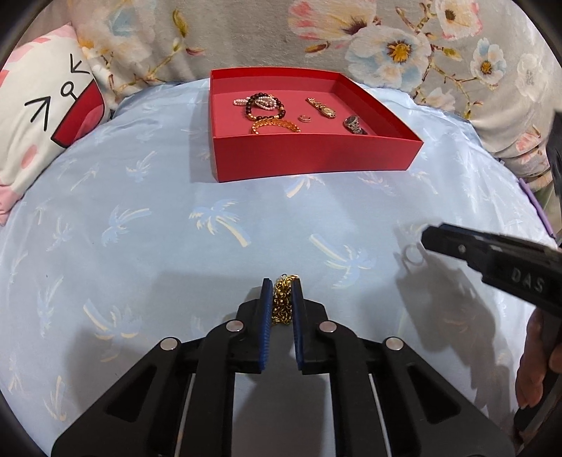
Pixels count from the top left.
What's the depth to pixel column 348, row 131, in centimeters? 28.2 cm
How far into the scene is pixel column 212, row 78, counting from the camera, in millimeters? 261 mm
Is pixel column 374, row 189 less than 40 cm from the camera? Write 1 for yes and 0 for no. 1
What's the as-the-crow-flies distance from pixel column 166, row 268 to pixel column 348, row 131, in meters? 0.287 m
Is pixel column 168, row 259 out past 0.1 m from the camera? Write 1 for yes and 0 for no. 1
